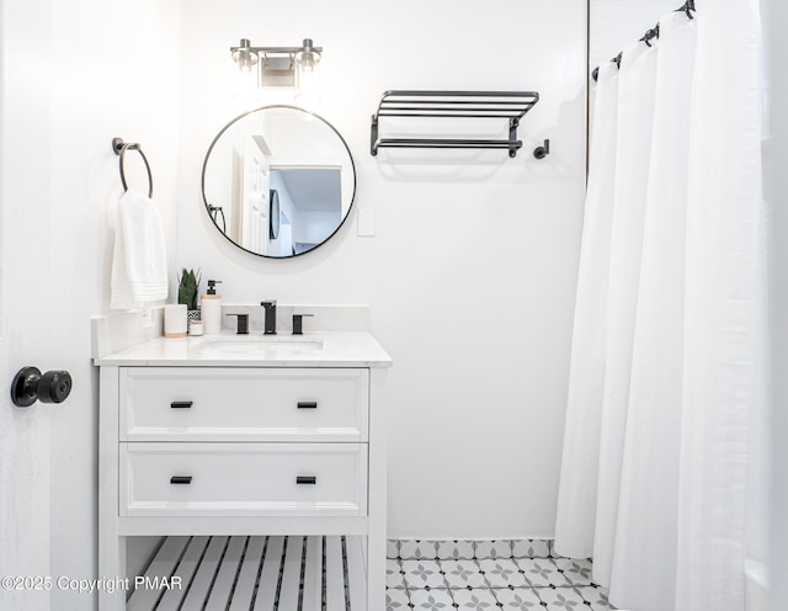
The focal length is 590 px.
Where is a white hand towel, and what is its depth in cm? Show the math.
Pixel: (138, 254)
Edges: (133, 307), (138, 192)
Size in pixels = √((138 - 133)² + (307 - 192)²) = 115 px
Actual size ≈ 35.4 cm
Depth = focal length · actual size / size in pixels = 590 · 35.4 / 115 = 181.6 cm
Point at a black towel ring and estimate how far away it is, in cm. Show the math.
Pixel: (122, 150)
Edges: (117, 138), (152, 196)
Size in pixels = √((152 - 117)² + (196 - 138)²) = 68 px
Actual size ≈ 20.6 cm
Depth = focal length · actual size / size in pixels = 590 · 20.6 / 68 = 178.7 cm
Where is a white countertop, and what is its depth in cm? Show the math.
Pixel: (256, 351)
Edges: (94, 361), (384, 351)
Size in pixels = √((384 - 94)² + (361 - 351)²) = 290 px
Actual size ≈ 93.3 cm
Depth = focal length · actual size / size in pixels = 590 · 93.3 / 290 = 189.8 cm
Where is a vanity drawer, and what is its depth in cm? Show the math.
Pixel: (243, 404)
Edges: (122, 404), (366, 404)
Size in pixels = 366 - 122 = 244 px
Actual size ≈ 71.1 cm
Depth = focal length · actual size / size in pixels = 590 · 71.1 / 244 = 171.9 cm
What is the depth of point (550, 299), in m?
2.41
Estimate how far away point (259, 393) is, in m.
1.72
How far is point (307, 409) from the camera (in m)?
1.72
